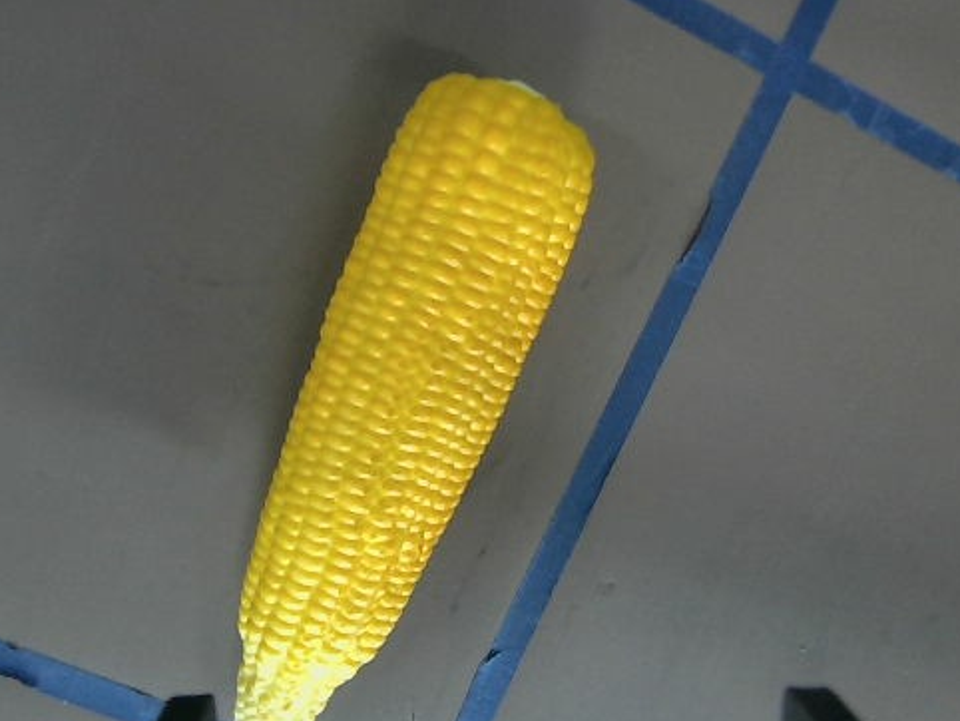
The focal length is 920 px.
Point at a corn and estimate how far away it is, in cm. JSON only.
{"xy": [475, 218], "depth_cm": 21.0}
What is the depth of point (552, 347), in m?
0.26
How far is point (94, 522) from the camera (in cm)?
24.9
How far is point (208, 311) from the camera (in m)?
0.25
